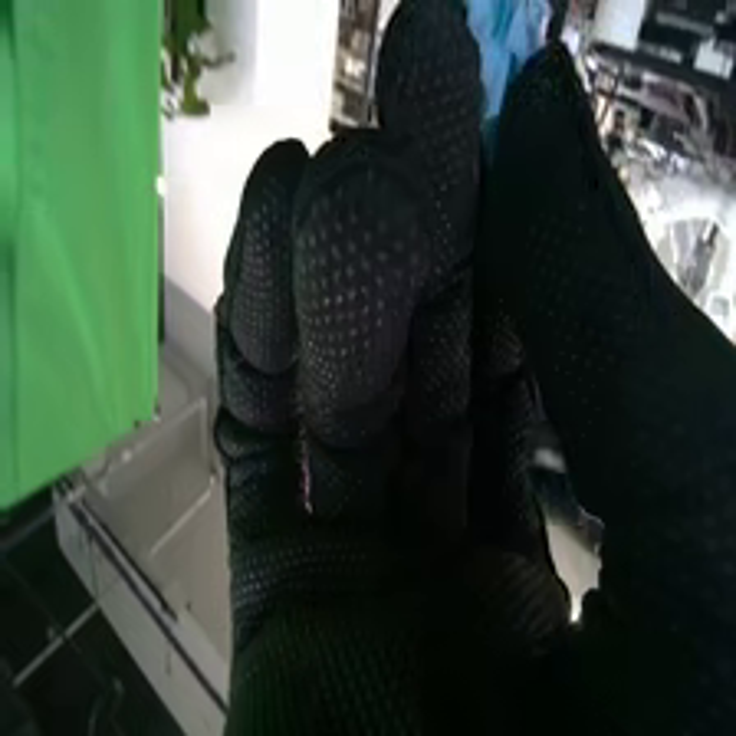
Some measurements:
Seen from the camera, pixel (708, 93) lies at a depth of 462 millimeters.
